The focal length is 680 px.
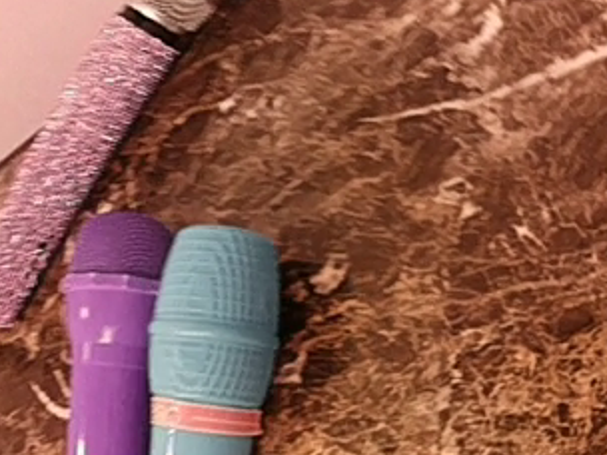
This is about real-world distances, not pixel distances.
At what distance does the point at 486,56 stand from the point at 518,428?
5.05 inches

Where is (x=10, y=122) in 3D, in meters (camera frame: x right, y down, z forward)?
(-0.209, -0.073, 0.456)

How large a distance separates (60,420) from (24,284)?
8.0cm

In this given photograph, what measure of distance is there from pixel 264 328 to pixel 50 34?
0.267 meters

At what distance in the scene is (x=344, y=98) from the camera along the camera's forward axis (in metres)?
0.270

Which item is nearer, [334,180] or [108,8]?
[334,180]

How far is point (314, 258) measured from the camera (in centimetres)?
25.2

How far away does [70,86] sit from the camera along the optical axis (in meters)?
0.337

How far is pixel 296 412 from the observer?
9.24 inches

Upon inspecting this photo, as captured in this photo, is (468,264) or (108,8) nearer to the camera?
(468,264)

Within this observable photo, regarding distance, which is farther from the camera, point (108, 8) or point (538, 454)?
point (108, 8)

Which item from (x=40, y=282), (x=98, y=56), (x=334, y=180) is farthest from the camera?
(x=40, y=282)

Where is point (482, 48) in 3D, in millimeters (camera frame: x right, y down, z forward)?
(65, -64, 236)

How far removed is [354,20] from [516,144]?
0.332 ft

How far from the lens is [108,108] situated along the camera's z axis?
1.092 feet

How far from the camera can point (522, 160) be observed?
21.2 cm

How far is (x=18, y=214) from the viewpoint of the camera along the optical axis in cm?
33.9

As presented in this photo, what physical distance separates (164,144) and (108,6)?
0.105m

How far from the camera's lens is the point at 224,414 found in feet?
0.704

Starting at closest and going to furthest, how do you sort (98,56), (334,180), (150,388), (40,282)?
1. (150,388)
2. (334,180)
3. (98,56)
4. (40,282)

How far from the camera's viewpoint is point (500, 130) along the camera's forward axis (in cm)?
22.1

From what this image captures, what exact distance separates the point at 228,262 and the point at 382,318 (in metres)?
0.054

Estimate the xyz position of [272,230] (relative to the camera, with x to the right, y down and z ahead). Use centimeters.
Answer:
(-1.2, 0.1, 27.0)
